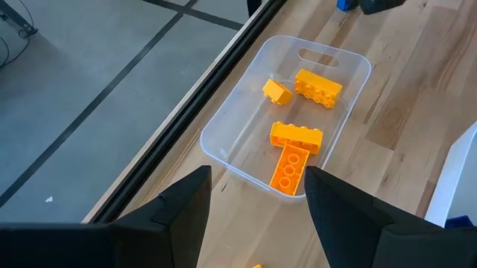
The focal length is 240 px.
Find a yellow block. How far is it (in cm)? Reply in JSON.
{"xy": [277, 92], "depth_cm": 34.3}
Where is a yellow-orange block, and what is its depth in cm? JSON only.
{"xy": [317, 88], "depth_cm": 33.9}
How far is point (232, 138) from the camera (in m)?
0.36
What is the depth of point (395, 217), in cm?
6.4
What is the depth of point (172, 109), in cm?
151.3
